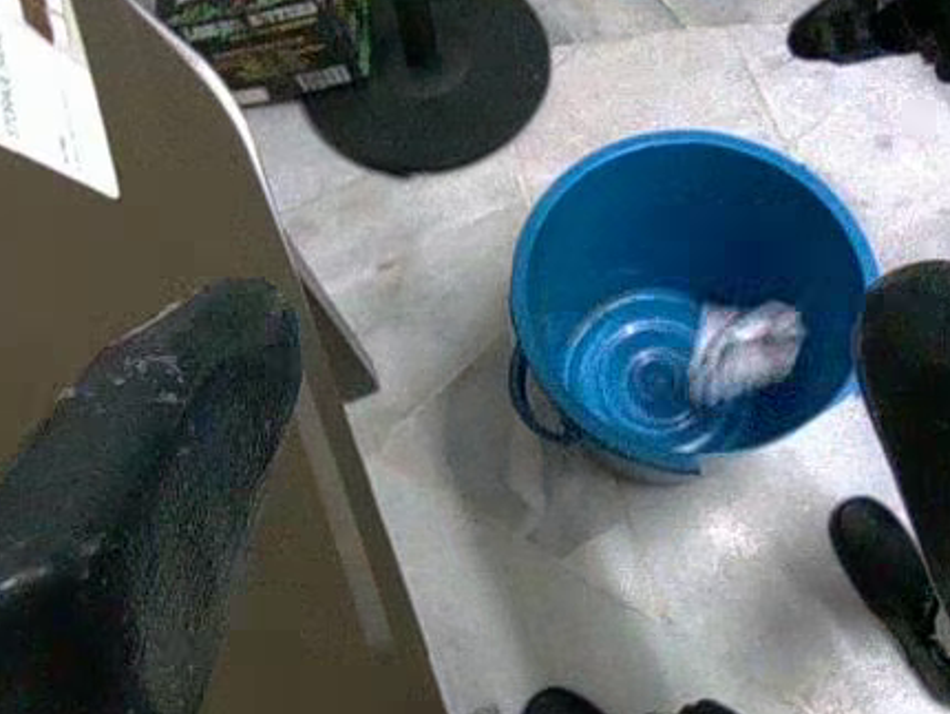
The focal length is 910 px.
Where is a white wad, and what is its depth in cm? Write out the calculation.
Pixel: (747, 343)
Edge pixels: (744, 311), (747, 395)
Size in pixels = √((747 − 744)² + (395 − 311)²) = 84 px
Actual size ≈ 7.3 cm
Depth = focal length × actual size / size in pixels = 910 × 7.3 / 84 = 79.1 cm
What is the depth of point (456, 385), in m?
0.873
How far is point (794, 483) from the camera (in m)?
0.823
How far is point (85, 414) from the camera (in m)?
0.066
